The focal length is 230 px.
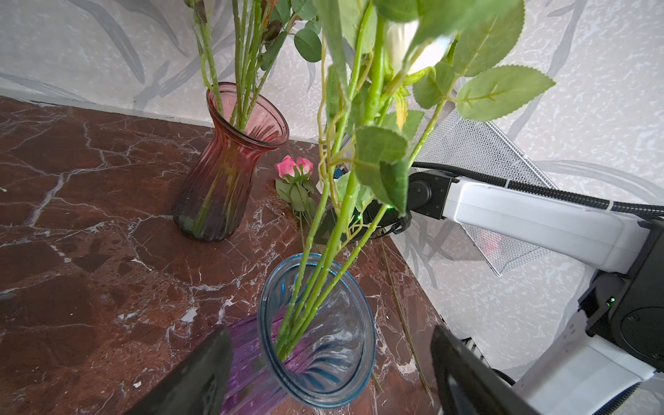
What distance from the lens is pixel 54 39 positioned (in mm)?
344

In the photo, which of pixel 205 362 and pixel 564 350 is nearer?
pixel 205 362

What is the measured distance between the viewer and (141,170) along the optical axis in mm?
387

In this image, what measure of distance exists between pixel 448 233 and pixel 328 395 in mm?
639

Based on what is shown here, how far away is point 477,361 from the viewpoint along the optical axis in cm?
7.3

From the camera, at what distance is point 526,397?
0.310m

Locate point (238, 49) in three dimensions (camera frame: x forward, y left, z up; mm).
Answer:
(240, 96, 152)

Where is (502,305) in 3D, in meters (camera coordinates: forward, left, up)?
(0.607, -0.450, -0.243)

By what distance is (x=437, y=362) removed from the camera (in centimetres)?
8.9

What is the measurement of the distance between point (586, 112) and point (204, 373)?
0.749 meters

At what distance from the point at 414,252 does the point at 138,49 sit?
808mm

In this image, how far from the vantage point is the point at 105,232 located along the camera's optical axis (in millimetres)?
311

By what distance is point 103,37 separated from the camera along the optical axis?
369 mm

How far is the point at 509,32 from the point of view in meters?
0.160

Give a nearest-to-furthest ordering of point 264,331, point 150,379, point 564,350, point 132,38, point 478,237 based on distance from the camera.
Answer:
point 264,331
point 150,379
point 564,350
point 132,38
point 478,237

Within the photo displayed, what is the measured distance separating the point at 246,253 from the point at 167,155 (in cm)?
22.8

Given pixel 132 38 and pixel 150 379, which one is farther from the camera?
pixel 132 38
